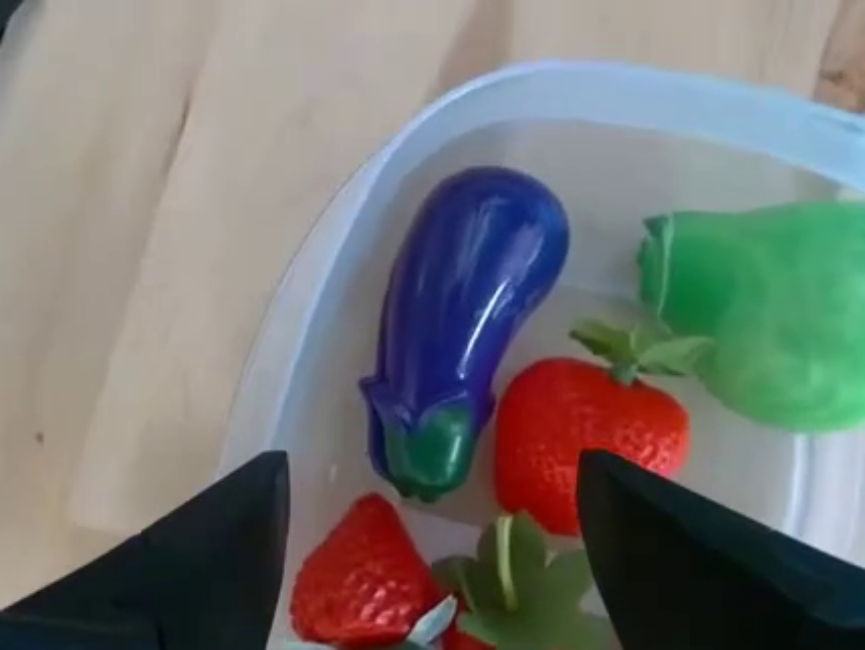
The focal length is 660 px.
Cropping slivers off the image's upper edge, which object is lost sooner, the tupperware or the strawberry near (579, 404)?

the tupperware

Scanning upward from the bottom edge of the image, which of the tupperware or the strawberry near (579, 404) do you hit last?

the tupperware

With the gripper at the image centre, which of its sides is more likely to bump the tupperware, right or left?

right

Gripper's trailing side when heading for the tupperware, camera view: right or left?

left

